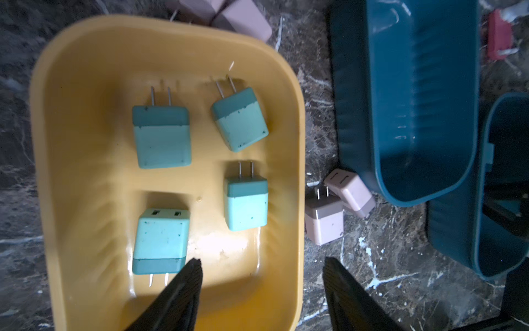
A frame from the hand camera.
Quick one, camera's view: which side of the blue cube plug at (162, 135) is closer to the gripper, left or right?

right

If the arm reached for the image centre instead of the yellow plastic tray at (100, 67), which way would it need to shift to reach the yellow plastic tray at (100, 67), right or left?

left

